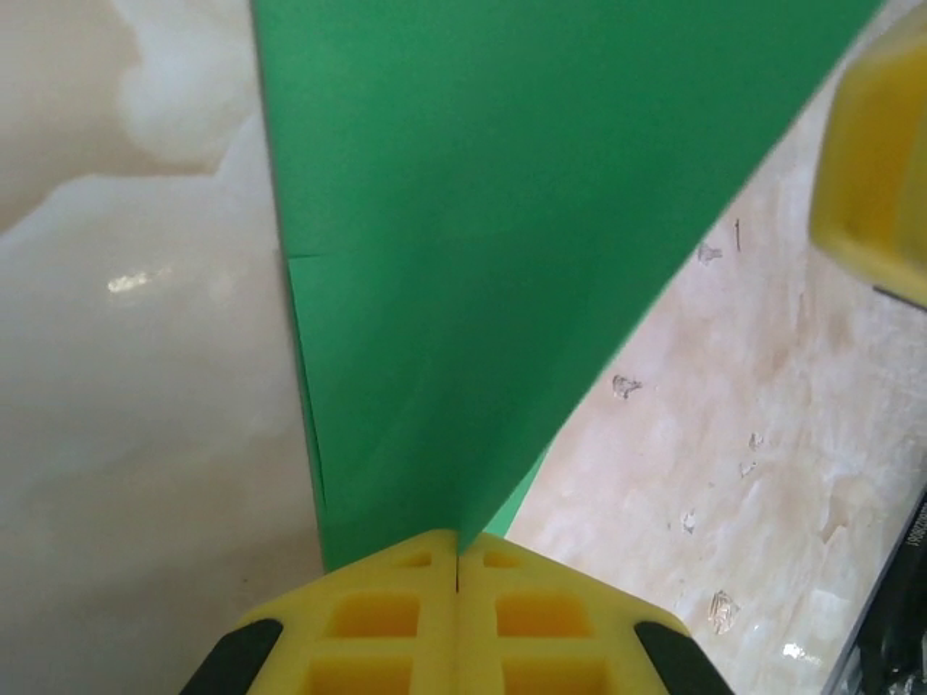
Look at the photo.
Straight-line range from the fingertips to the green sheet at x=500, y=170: 6.6 centimetres.
